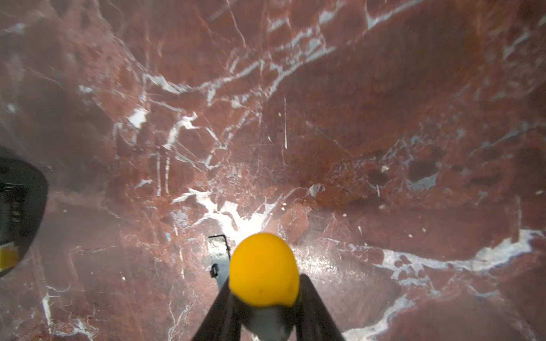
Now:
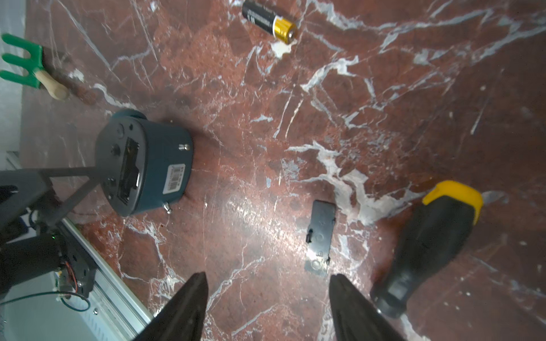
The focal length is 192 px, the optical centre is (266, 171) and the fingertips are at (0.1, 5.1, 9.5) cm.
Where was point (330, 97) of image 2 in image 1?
[188, 149]
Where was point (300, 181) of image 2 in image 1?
[192, 226]
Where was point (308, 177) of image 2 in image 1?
[196, 220]
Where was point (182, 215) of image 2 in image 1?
[106, 298]
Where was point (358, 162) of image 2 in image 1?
[226, 194]
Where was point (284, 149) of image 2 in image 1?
[170, 202]
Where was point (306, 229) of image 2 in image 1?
[210, 265]
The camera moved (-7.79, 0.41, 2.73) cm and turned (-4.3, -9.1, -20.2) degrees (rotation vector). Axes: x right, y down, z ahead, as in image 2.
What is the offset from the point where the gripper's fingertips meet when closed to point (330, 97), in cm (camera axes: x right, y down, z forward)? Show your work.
Match in image 1: (188, 149)
Lens distortion: small
With the camera's turn undone = (188, 149) rotated by (4.3, 9.1, 20.2) degrees = (234, 116)
Shift in x = 234 - 330 = -96 px
Pixels from centre = 234 - 266 = -32 px
Depth = (focal length * move right - pixels from centre * move ahead) / shift = (192 * (-7.79) - (-32) * 2.73) / (-96) = (-1495.68 - (-87.36)) / (-96) = -1408.32 / (-96) = 14.7 cm
Right of the camera: about 4.9 cm
Down from the camera: about -5.3 cm
From the fingertips = (right, down, depth) - fingertips = (4.9, -5.3, 14.7) - (0.1, 5.1, 9.5) = (4.8, -10.4, 5.2) cm
Between the fingers? no
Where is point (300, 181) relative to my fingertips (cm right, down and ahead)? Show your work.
Match in image 1: (192, 226)
Lens distortion: small
With the camera's turn undone = (192, 226) rotated by (4.3, 9.1, 20.2) degrees = (215, 187)
Shift in x = 215 - 300 = -85 px
Pixels from centre = 215 - 266 = -51 px
Depth = (focal length * move right - pixels from centre * move ahead) / shift = (192 * (-7.79) - (-51) * 2.73) / (-85) = (-1495.68 - (-139.23)) / (-85) = -1356.45 / (-85) = 16.0 cm
Right of the camera = (x - centre x) * depth / focal length = (300 - 266) * 16.0 / 192 = 2.8 cm
Down from the camera = (y - centre y) * depth / focal length = (181 - 171) * 16.0 / 192 = 0.8 cm
From the fingertips = (right, down, depth) - fingertips = (2.8, 0.8, 16.0) - (0.1, 5.1, 9.5) = (2.7, -4.3, 6.5) cm
Between the fingers? no
